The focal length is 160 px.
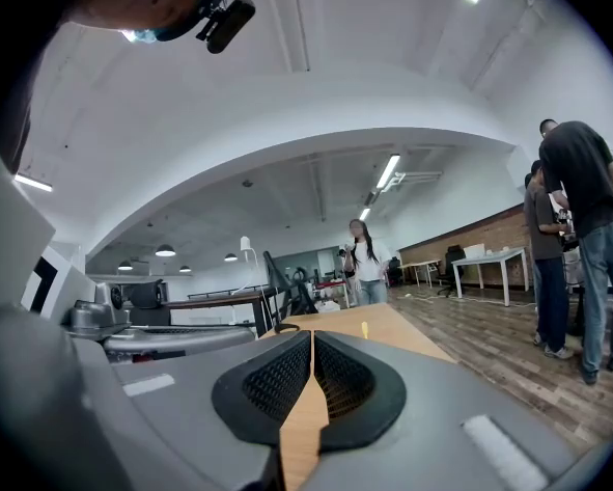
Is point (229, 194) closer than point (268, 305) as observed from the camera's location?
No

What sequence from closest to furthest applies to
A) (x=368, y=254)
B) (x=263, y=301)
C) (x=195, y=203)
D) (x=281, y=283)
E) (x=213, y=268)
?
(x=281, y=283), (x=263, y=301), (x=368, y=254), (x=195, y=203), (x=213, y=268)

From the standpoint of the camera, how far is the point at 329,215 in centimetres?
598.0

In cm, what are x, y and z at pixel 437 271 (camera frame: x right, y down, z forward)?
(358.1, 69.4, 347.9)

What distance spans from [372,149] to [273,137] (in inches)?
91.37

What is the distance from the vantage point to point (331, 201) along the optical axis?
506.0cm

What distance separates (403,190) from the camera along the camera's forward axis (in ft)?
13.992

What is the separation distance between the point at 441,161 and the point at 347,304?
417.4 cm

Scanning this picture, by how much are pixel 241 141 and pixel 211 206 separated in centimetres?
324.7

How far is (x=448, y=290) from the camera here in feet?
9.078

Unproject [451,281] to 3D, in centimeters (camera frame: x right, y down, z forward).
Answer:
(334.2, 82.0, 273.7)

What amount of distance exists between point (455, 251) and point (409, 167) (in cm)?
231.0

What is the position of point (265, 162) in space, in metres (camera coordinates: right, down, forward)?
(-0.393, -0.779, 1.360)

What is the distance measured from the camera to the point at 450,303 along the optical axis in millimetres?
2120

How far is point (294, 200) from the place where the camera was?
463.7cm

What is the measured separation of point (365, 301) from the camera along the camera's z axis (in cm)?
164.1

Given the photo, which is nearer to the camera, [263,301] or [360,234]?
[263,301]

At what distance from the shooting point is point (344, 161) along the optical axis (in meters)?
3.270

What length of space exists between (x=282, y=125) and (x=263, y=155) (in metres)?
0.339

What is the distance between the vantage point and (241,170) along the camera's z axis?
140.3 cm

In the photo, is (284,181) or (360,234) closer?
(360,234)

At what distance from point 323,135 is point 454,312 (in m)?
2.994

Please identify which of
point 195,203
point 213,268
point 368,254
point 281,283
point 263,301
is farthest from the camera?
point 213,268
